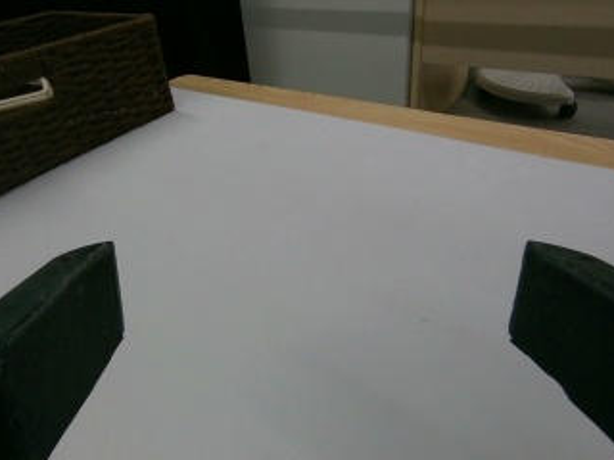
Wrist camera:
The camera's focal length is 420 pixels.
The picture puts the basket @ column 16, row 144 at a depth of 403 mm.
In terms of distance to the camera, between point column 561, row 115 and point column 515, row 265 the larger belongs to point column 561, row 115.
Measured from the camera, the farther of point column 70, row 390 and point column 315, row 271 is point column 315, row 271.
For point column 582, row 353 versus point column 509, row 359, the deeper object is point column 509, row 359.
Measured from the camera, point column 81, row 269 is 76 mm away.
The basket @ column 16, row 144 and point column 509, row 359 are 466 mm apart.
